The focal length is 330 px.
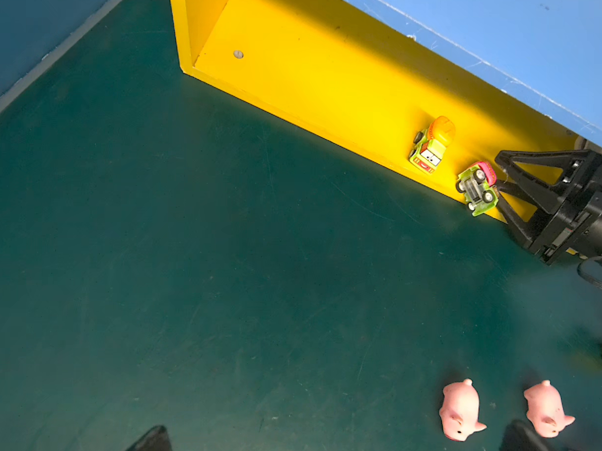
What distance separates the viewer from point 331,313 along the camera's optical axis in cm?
29.1

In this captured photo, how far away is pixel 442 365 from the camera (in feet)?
0.972

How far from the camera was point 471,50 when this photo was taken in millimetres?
228

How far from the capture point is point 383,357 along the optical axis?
28.8 cm

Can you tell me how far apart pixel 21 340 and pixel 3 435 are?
0.181 ft

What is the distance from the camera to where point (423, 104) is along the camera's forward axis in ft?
1.230

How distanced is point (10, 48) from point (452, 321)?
0.455m

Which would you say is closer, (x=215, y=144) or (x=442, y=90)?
(x=215, y=144)

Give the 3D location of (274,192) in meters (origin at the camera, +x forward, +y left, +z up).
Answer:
(0.316, 0.023, 0.027)

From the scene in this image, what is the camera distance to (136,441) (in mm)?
237

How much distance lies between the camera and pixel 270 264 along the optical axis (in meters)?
0.294

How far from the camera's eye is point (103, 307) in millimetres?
260

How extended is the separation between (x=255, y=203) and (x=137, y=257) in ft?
0.334

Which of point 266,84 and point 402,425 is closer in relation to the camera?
point 402,425

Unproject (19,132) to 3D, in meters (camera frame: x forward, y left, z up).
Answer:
(0.289, 0.217, 0.067)

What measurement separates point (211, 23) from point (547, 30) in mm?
296

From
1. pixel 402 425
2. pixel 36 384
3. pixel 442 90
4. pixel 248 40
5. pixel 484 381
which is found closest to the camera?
pixel 36 384

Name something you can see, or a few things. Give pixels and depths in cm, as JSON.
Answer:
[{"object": "orange-topped green car", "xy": [431, 145], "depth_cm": 32.1}, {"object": "pink-topped green car", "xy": [476, 189], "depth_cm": 33.3}, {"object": "pig", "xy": [461, 408], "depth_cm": 26.5}]
